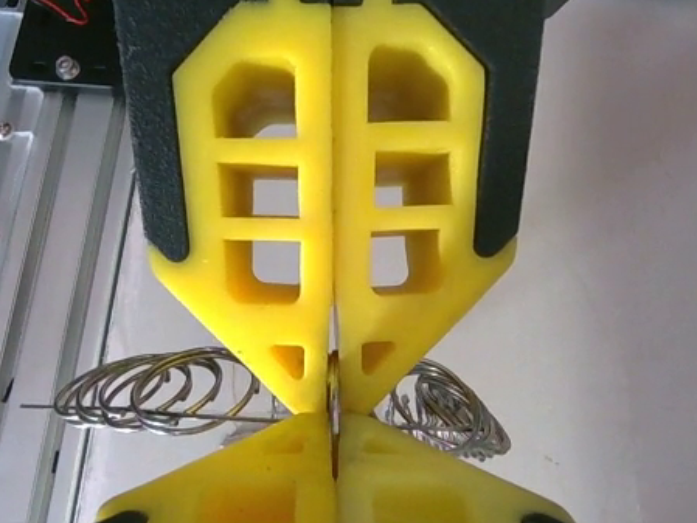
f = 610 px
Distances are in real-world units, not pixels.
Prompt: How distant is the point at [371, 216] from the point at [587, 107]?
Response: My estimate is 325 mm.

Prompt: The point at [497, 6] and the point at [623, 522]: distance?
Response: 301 mm or so.

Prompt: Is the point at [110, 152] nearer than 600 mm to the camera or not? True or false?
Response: true

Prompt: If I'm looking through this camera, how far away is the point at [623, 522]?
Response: 304 mm.

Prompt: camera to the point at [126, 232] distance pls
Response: It's roughly 326 mm from the lens.

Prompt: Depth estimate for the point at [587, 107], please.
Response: It's roughly 364 mm from the lens.

